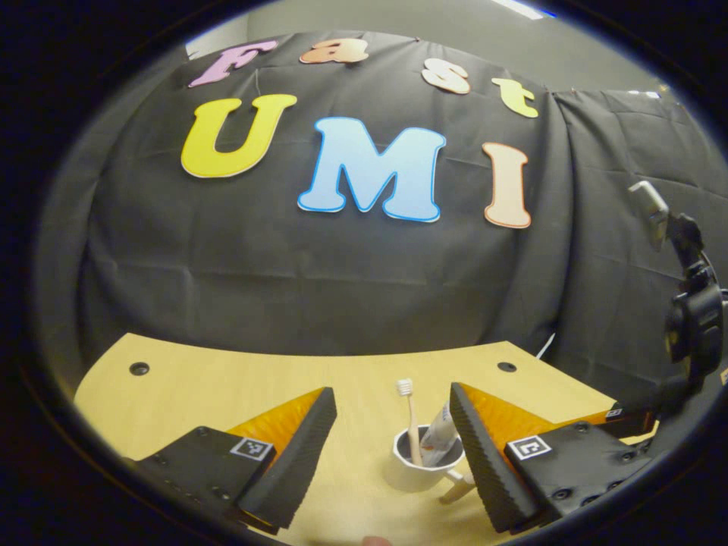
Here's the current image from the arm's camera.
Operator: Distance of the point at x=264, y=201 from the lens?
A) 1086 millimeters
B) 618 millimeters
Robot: B)
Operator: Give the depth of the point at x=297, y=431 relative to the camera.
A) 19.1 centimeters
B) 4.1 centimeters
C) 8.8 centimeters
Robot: C)
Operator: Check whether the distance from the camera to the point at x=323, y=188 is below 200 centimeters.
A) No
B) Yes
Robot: B)
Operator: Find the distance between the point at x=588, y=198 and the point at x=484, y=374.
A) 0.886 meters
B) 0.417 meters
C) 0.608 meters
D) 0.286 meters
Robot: A)
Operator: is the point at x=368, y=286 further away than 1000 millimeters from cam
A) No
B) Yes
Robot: A)
